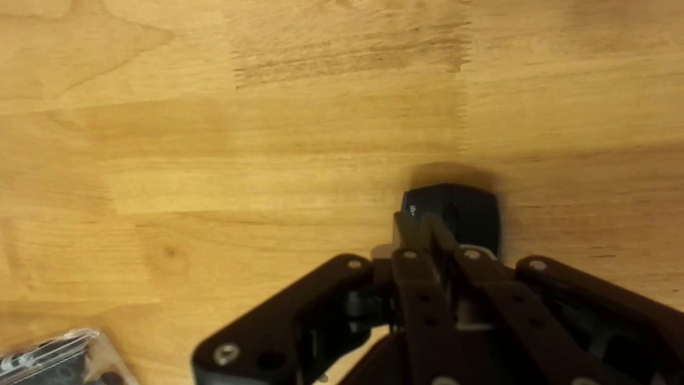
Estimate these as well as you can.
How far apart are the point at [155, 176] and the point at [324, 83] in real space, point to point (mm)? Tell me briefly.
About 136 millimetres.
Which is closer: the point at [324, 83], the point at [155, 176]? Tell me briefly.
The point at [324, 83], by the look of it.
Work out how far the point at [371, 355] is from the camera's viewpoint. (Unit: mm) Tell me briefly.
Somewhere near 88 millimetres.
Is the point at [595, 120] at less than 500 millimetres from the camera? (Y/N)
Y
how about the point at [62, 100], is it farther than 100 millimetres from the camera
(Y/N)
Y
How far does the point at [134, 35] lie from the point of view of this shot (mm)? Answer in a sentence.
That's 244 millimetres.
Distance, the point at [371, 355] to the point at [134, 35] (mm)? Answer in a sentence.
That's roughly 248 millimetres.
